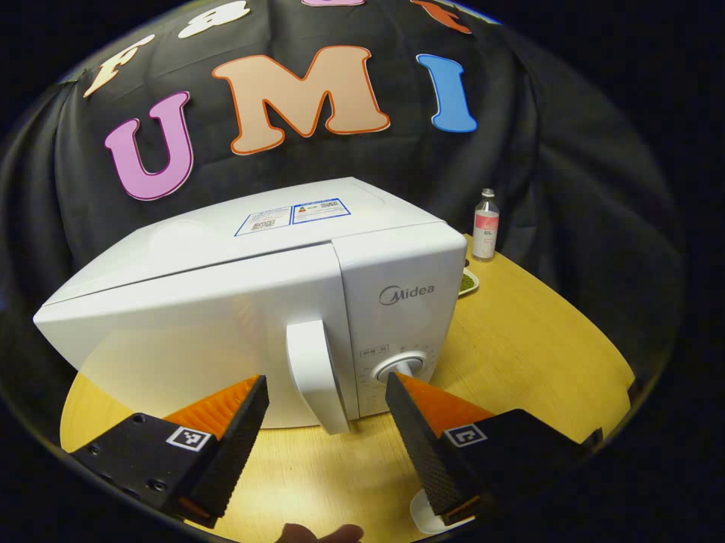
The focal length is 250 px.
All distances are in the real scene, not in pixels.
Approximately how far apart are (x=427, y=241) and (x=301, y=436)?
26.3 centimetres

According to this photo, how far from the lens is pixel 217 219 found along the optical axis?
206 millimetres

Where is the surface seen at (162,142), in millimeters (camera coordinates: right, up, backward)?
(-430, 345, -326)

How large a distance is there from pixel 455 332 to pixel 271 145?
0.527 m

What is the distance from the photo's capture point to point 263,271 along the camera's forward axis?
0.112 m

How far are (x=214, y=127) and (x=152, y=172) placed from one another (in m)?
0.196

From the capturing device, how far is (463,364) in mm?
298

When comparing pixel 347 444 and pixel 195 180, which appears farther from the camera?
pixel 195 180

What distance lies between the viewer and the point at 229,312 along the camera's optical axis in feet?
0.361

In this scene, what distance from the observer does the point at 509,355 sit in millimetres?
300

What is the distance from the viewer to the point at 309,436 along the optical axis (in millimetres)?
209

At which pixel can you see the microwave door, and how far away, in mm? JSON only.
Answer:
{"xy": [203, 339], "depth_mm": 115}

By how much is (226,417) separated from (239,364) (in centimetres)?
6.1

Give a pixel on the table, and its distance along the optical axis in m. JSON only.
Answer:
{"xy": [519, 332], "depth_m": 0.339}

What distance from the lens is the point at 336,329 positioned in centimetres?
13.2

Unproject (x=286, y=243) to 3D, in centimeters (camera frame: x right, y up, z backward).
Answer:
(-4.3, 1.9, -13.2)

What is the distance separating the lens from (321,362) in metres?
0.111

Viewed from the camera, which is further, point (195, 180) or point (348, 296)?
point (195, 180)

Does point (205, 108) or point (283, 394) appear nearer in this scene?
point (283, 394)
